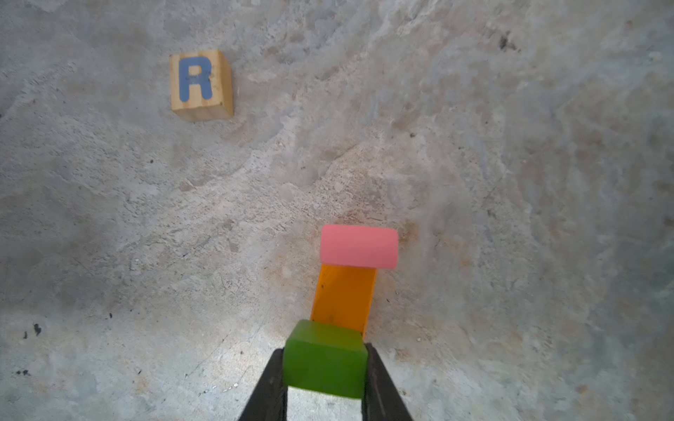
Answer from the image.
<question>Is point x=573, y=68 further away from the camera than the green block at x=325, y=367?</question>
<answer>Yep</answer>
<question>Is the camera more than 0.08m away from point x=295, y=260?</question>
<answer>Yep</answer>
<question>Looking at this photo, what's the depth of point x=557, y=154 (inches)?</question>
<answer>5.1in</answer>
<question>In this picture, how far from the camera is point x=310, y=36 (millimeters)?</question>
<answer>142mm</answer>
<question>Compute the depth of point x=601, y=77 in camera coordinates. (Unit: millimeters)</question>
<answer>129mm</answer>
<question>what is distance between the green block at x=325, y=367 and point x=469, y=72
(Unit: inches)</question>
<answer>6.3in</answer>
